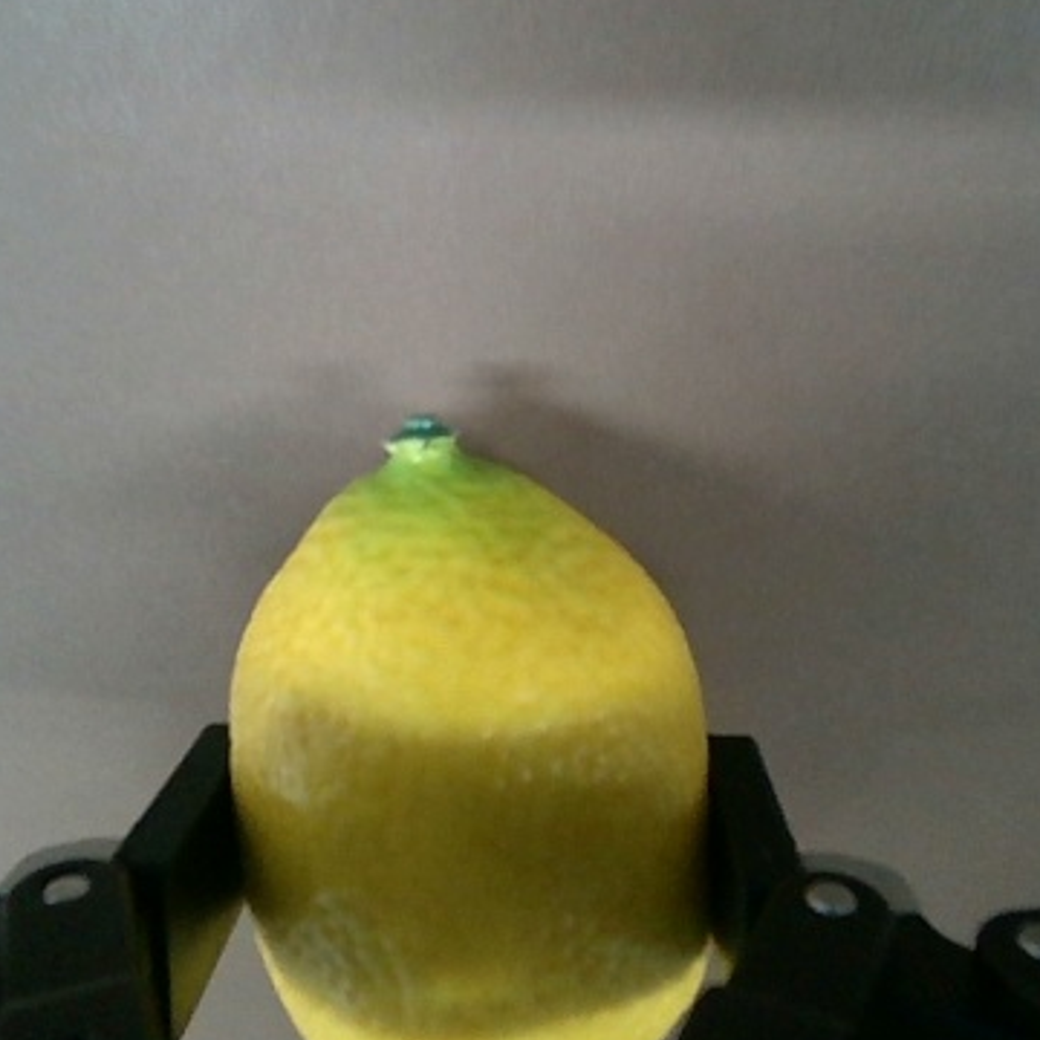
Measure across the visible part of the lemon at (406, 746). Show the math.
Physical size ≈ 5.8 cm
Edges: (232, 749), (703, 742)
Apparent size = √((703 − 232)² + (749 − 742)²) = 471 px
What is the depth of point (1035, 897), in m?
0.191
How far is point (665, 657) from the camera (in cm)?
14.0
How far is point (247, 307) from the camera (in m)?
0.159
